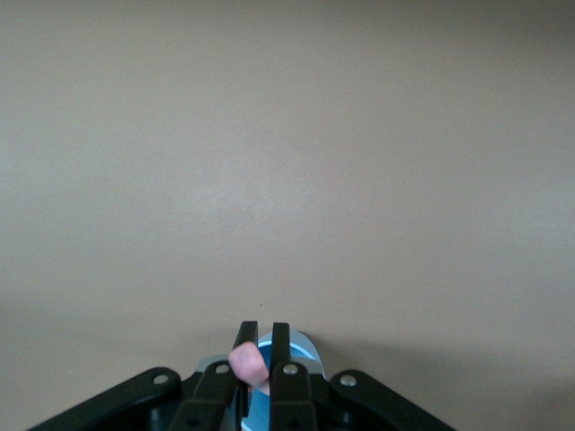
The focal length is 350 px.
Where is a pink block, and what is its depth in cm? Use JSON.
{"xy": [250, 366], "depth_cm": 12.1}
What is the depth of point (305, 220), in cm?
39.2
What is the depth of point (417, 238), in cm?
38.1
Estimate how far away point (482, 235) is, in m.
0.38
